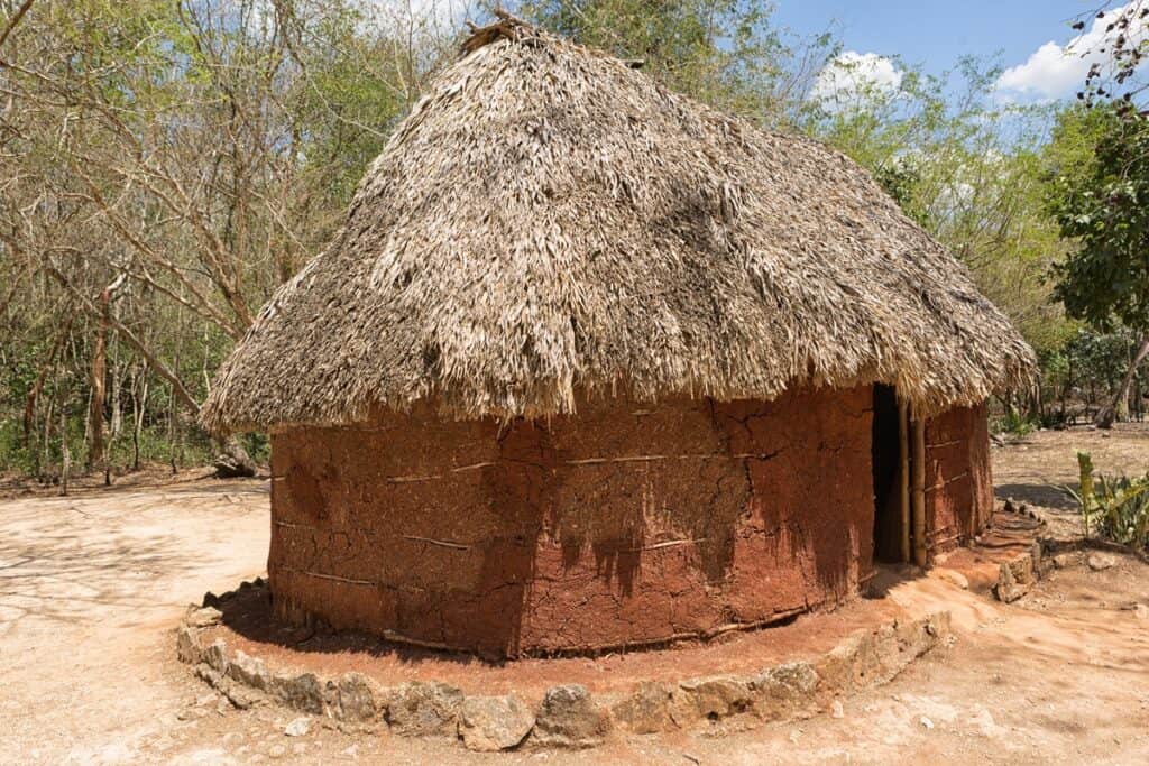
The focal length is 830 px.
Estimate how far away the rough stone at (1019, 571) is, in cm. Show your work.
Opposite edges: (1003, 567), (1038, 567)
Actual size ≈ 28.7 cm
Size in pixels = 1038 − 1003 = 35 px
Depth = focal length × actual size ÷ size in pixels = 830 × 28.7 ÷ 35 = 680.6 cm
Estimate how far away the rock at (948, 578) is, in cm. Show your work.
Opposite edges: (929, 568), (970, 587)
Actual size ≈ 35.2 cm
Size in pixels = √((970 − 929)² + (587 − 568)²) = 45 px
Depth = focal length × actual size ÷ size in pixels = 830 × 35.2 ÷ 45 = 649.2 cm
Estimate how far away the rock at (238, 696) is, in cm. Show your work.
Opposite edges: (218, 680), (263, 704)
Actual size ≈ 29.3 cm
Size in pixels = √((263 − 218)² + (704 − 680)²) = 51 px
Depth = focal length × actual size ÷ size in pixels = 830 × 29.3 ÷ 51 = 476.8 cm
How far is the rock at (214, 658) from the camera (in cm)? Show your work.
Opposite edges: (219, 638), (218, 672)
Actual size ≈ 21.9 cm
Size in pixels = √((219 − 218)² + (672 − 638)²) = 34 px
Depth = focal length × actual size ÷ size in pixels = 830 × 21.9 ÷ 34 = 534.6 cm
